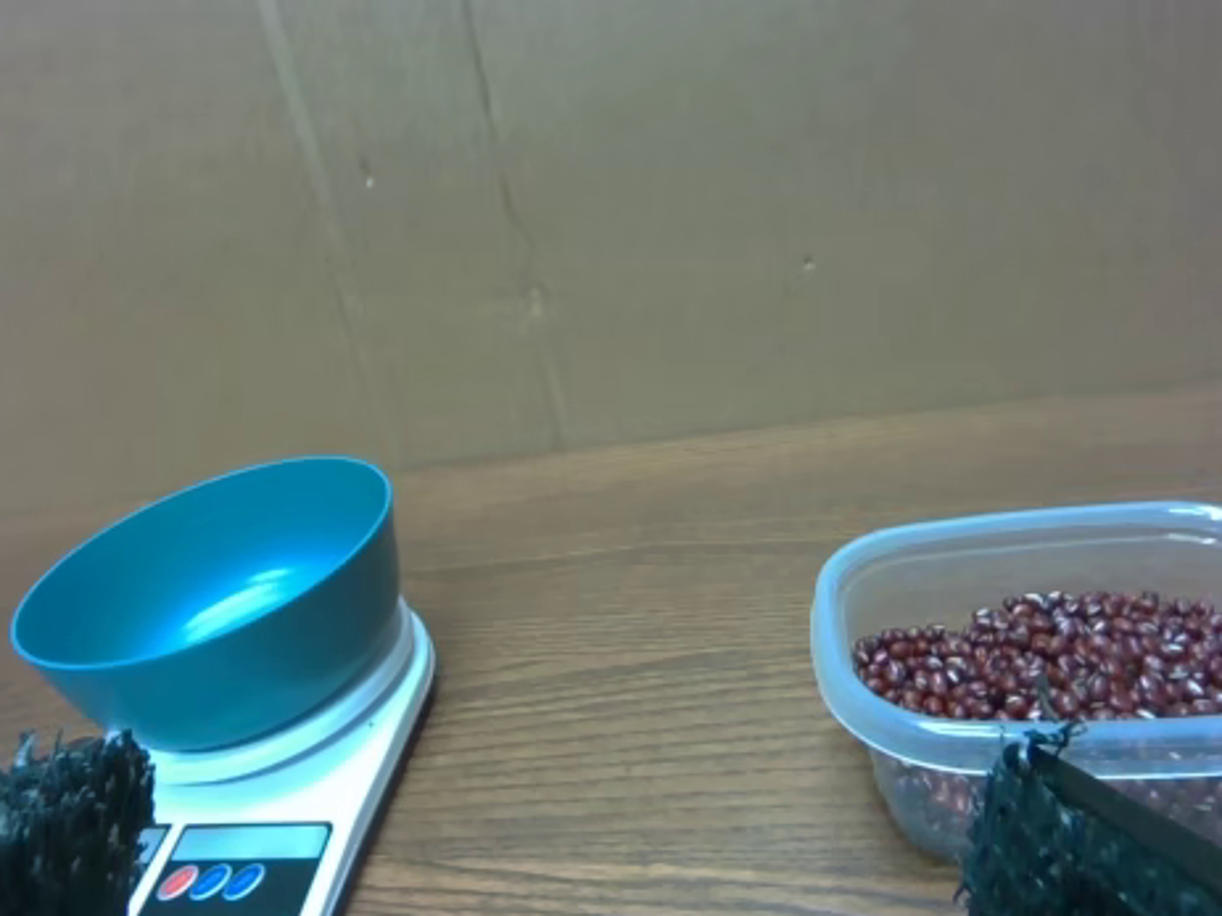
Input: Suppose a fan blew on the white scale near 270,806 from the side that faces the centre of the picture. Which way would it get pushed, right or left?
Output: left
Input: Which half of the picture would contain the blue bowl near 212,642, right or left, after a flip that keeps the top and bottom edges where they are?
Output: right
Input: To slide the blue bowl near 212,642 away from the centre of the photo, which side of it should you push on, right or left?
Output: right
